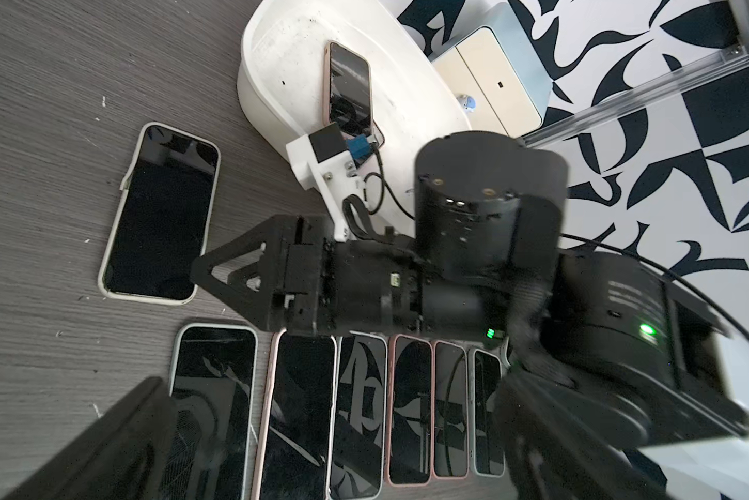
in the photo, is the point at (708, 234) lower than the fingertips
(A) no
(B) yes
(A) no
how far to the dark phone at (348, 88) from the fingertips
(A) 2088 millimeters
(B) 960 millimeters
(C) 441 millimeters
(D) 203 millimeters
(C) 441 millimeters
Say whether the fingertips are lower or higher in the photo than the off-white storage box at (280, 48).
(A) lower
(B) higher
(A) lower
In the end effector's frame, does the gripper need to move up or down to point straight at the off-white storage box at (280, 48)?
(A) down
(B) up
(B) up
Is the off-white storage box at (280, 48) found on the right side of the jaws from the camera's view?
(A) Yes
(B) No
(B) No
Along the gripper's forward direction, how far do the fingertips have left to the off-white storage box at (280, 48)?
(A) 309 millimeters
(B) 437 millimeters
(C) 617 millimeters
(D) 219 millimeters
(B) 437 millimeters
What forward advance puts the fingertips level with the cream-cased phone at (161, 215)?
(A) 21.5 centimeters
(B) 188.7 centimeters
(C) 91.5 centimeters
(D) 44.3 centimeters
(A) 21.5 centimeters
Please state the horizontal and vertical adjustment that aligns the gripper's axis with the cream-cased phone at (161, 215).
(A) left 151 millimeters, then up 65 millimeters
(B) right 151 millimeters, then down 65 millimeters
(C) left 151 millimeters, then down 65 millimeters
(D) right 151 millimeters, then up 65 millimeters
(C) left 151 millimeters, then down 65 millimeters
